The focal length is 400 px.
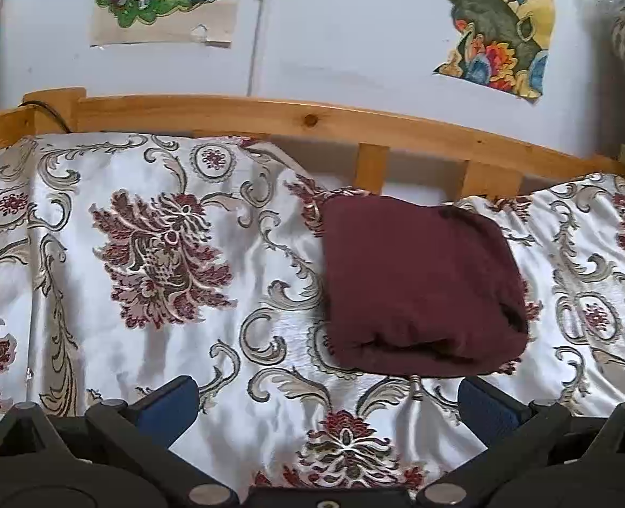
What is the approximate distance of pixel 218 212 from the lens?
0.48m

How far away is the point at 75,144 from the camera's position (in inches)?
16.69

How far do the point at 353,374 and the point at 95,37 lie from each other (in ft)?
2.23

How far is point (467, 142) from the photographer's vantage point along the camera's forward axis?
62.7 cm

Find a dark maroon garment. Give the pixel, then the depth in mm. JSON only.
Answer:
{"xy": [420, 288], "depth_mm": 362}

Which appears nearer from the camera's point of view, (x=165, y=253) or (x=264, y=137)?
(x=165, y=253)

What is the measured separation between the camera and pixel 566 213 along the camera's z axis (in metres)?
0.56

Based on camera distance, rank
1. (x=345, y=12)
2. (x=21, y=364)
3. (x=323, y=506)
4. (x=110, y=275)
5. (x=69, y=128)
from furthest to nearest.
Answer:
1. (x=345, y=12)
2. (x=69, y=128)
3. (x=110, y=275)
4. (x=21, y=364)
5. (x=323, y=506)

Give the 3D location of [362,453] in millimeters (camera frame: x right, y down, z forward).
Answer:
(37, 150, 274)

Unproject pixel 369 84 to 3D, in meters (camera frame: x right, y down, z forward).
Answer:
(0.095, -0.294, 0.646)

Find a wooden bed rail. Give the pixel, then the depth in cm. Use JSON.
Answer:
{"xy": [313, 118], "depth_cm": 59.7}

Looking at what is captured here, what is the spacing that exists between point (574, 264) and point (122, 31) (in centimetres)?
81.4

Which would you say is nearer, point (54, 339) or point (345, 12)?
point (54, 339)

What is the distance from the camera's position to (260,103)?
0.58 metres

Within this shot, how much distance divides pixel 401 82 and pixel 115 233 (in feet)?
1.74

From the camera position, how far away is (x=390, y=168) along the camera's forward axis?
0.66 meters

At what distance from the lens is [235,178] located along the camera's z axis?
20.76 inches

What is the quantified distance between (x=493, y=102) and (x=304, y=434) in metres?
0.67

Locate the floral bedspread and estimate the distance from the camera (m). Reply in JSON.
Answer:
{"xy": [135, 245], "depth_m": 0.361}

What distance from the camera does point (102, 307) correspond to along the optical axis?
30.2cm
